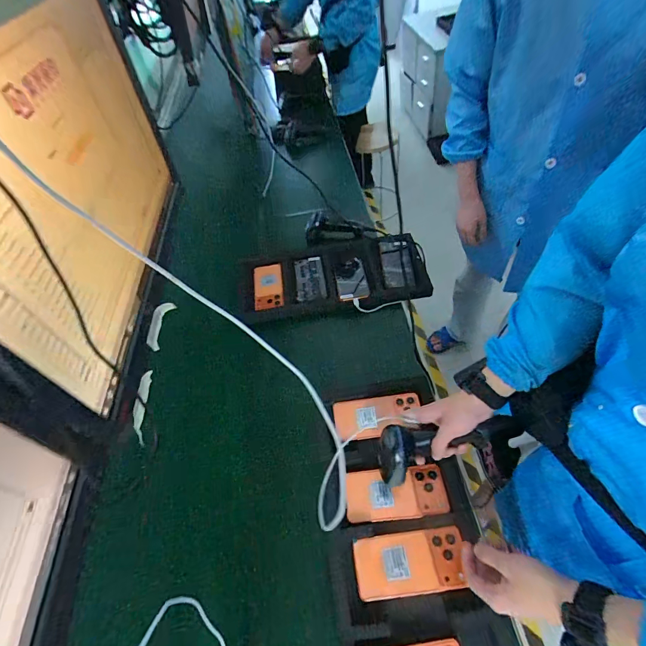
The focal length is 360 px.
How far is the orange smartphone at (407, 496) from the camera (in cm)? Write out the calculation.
Edge pixels: (346, 499), (446, 489)
True span across the view ≈ 16.3 cm
Apparent span = √((446 - 346)² + (499 - 489)²) = 100 px
Distance from the camera = focal length × true span / apparent span = 360 × 16.3 / 100 = 58.7 cm
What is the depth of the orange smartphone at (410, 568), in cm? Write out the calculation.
Edge pixels: (355, 571), (461, 557)
True span across the view ≈ 15.5 cm
Apparent span = √((461 - 355)² + (571 - 557)²) = 107 px
Distance from the camera = focal length × true span / apparent span = 360 × 15.5 / 107 = 52.1 cm
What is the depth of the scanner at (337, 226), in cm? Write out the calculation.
Edge pixels: (305, 238), (362, 228)
True span across the view ≈ 16.2 cm
Apparent span = √((362 - 305)² + (238 - 228)²) = 58 px
Distance from the camera = focal length × true span / apparent span = 360 × 16.2 / 58 = 100.6 cm
